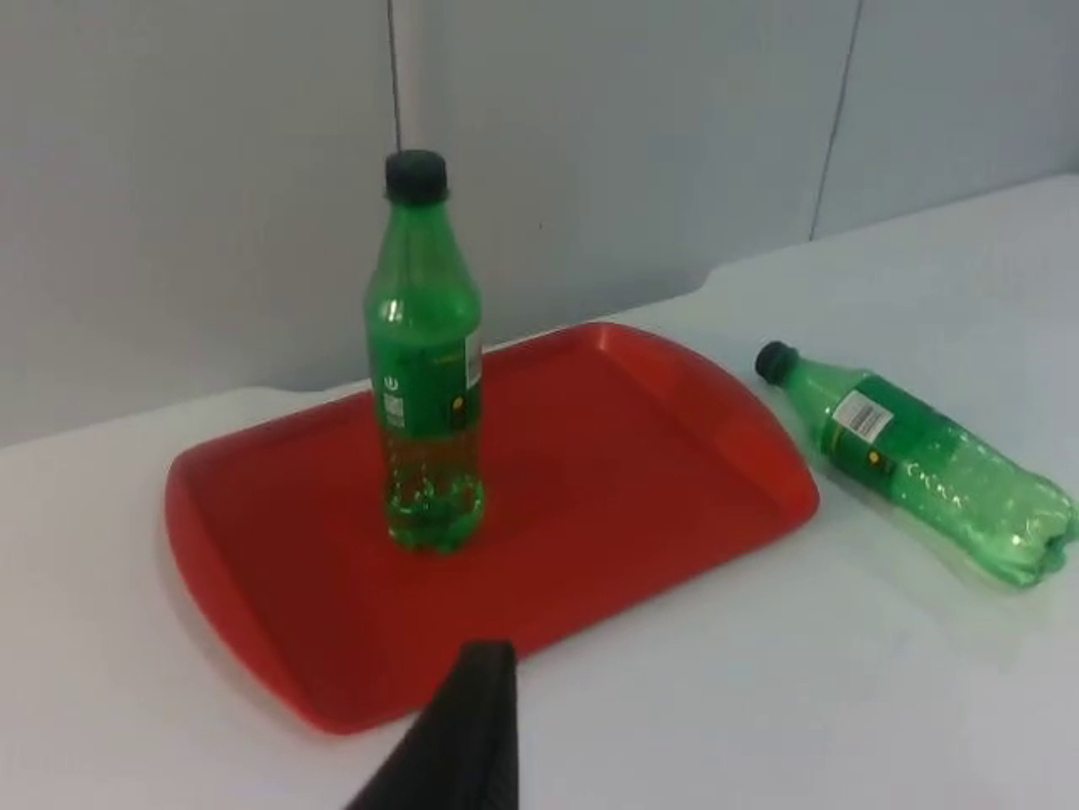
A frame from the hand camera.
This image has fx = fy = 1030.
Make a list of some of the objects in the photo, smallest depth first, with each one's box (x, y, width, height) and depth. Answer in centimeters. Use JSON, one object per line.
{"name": "green plastic bottle", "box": [364, 150, 120, 402], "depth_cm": 51.2}
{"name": "green plastic bottle", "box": [755, 343, 324, 244], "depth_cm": 60.1}
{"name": "red tray", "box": [165, 324, 653, 408], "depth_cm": 69.0}

